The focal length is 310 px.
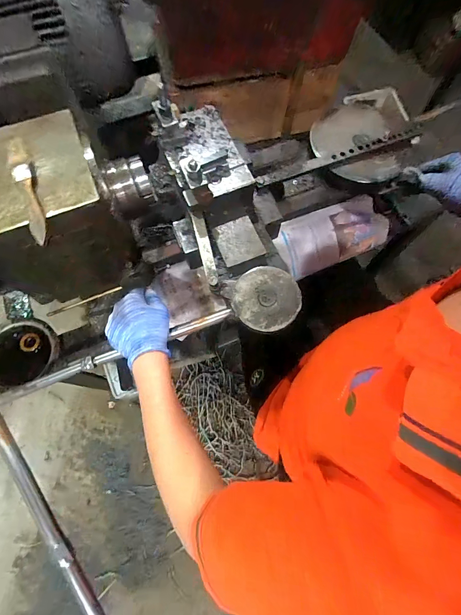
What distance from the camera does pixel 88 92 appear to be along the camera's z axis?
2.004ft

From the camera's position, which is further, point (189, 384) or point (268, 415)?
point (189, 384)

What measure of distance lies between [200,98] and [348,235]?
41.4 cm

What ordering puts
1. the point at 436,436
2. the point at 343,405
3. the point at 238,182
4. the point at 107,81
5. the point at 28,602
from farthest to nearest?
the point at 28,602 → the point at 107,81 → the point at 238,182 → the point at 343,405 → the point at 436,436

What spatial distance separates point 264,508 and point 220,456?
999 millimetres

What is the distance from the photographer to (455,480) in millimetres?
139

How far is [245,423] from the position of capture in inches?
47.94

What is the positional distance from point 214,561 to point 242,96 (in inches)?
29.78

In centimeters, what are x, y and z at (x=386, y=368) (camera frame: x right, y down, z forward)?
(11.5, 4.5, 23.0)

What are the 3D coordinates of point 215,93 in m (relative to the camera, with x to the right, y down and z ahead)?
(-0.030, -0.432, 0.633)

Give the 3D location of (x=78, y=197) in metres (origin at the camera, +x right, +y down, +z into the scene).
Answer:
(-0.178, -0.129, 0.367)

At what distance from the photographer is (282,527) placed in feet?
0.838

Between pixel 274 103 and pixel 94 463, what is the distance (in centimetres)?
132.7

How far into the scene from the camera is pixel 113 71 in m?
0.615

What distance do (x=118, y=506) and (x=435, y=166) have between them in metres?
1.382

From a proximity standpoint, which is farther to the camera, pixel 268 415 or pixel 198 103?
pixel 198 103

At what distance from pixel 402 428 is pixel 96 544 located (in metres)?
1.345

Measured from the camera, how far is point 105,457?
120.0 cm

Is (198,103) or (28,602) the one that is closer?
(198,103)

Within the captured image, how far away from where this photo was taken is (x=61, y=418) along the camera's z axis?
4.315 ft

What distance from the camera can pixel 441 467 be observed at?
0.477ft

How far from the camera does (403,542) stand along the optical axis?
5.61 inches

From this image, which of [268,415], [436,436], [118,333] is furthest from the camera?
[268,415]
